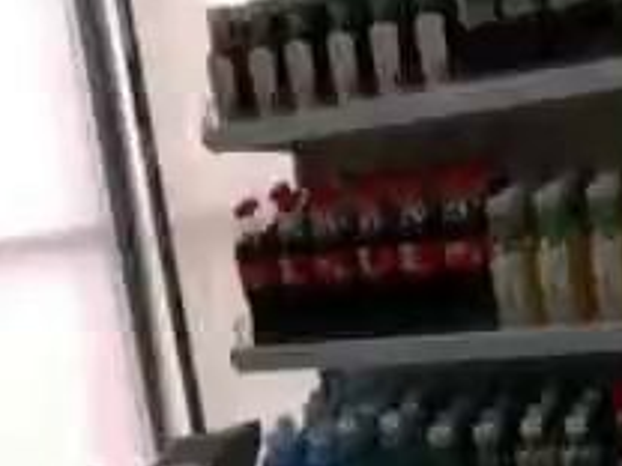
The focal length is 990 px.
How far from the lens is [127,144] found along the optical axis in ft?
8.131

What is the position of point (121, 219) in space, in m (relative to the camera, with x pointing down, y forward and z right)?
(-0.033, 2.497, -0.455)

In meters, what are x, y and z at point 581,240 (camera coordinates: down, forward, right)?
(0.011, 1.376, 0.386)

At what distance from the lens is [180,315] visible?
1.573 metres

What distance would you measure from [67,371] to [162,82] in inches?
32.74

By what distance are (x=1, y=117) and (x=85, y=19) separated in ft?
1.324

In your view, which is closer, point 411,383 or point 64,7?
point 411,383

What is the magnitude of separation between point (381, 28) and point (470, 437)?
25.15 inches

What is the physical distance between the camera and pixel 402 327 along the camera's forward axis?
1501 millimetres

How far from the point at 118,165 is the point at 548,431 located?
1.413m

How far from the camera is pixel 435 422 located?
5.086 ft

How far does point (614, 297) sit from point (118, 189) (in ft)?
4.809

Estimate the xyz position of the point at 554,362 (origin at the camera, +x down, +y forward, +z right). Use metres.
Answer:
(0.215, 1.606, 0.405)

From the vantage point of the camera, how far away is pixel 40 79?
259.9cm

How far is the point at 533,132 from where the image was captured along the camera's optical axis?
1.687 m

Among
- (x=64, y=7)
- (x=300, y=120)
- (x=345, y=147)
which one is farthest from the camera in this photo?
(x=64, y=7)

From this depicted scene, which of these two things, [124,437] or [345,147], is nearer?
[345,147]

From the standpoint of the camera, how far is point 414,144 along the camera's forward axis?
1.779 meters

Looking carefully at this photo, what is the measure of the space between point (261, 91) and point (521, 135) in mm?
455

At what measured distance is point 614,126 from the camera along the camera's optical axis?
1630 mm

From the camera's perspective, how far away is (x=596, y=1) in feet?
4.437

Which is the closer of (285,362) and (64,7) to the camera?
(285,362)

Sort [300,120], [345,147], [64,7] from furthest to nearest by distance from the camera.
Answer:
[64,7] → [345,147] → [300,120]
